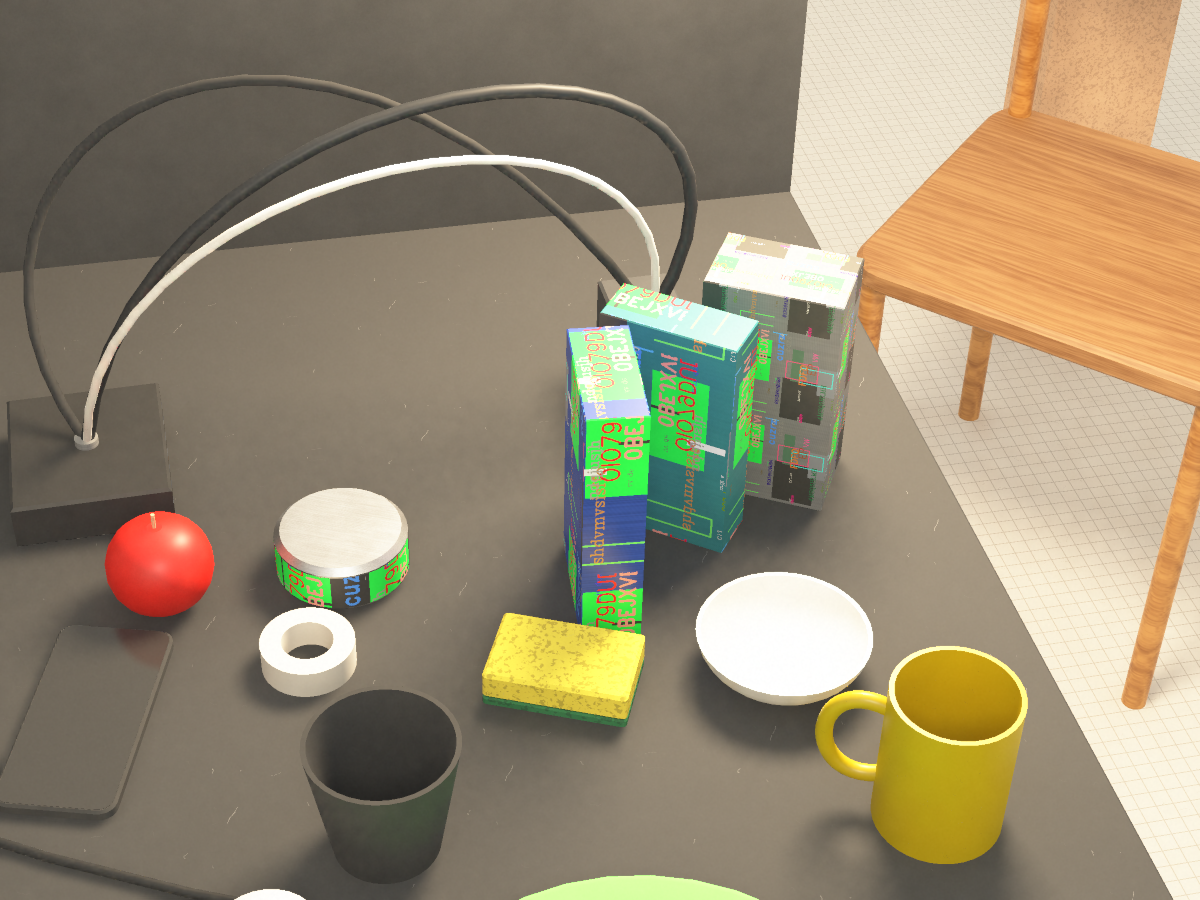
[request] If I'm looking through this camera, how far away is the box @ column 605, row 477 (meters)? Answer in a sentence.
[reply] That's 1.2 m.
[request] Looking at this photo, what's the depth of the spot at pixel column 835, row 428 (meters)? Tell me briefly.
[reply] Approximately 1.4 m.
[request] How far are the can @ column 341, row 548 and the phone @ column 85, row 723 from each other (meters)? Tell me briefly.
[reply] Roughly 0.2 m in a straight line.
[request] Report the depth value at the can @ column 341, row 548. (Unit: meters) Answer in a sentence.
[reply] I'd estimate 1.3 m.
